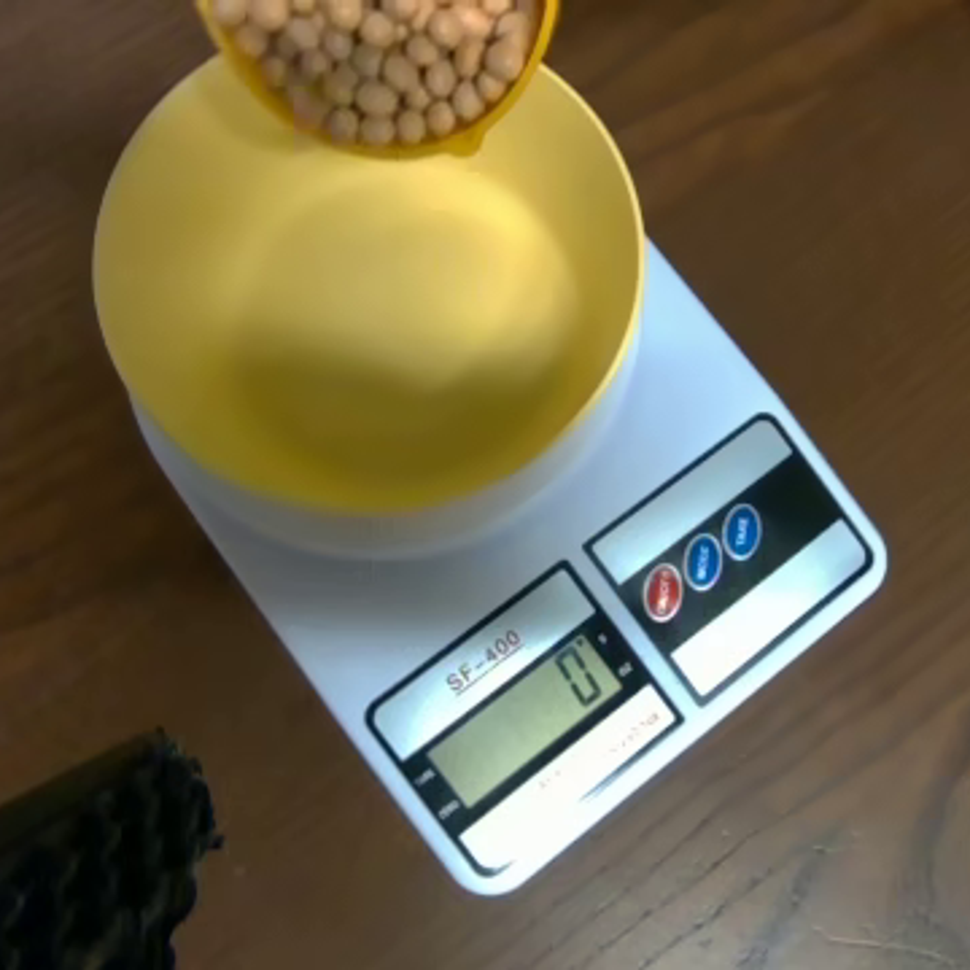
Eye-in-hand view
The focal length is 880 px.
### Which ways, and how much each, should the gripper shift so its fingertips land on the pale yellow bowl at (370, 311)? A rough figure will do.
left 2 inches, up 0 inches and forward 6 inches

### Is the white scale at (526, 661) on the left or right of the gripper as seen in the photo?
left

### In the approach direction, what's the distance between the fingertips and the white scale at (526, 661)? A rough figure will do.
roughly 5 inches

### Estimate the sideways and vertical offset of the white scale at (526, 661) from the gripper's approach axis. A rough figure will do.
left 1 inch and down 3 inches

